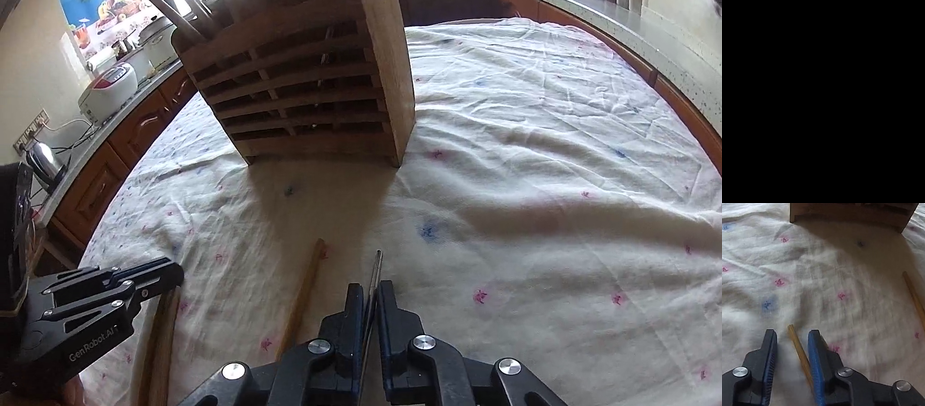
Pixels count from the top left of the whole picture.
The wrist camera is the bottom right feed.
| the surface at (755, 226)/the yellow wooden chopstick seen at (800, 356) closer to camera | yellow wooden chopstick seen at (800, 356) |
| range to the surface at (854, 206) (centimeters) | 17.6 |
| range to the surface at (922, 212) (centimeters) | 25.9 |
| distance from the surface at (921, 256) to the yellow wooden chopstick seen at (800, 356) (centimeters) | 17.7 |
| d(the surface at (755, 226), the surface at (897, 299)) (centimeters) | 15.0 |
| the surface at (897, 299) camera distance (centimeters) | 16.2 |
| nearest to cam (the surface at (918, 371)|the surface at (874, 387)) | surface at (874, 387) |
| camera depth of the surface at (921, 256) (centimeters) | 20.1 |
